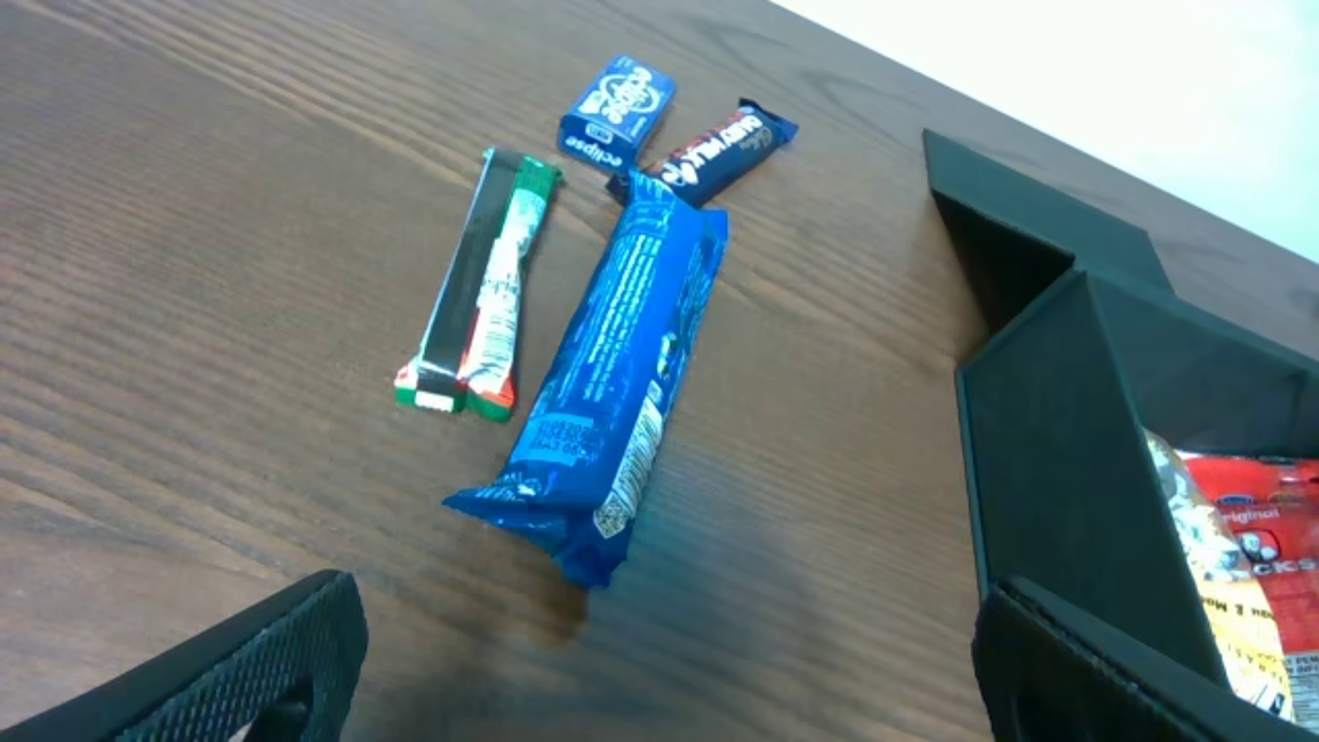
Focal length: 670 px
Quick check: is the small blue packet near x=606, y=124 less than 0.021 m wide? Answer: No
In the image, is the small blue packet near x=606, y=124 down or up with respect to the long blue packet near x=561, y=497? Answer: up
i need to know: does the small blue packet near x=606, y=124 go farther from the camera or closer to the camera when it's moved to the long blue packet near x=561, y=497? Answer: closer
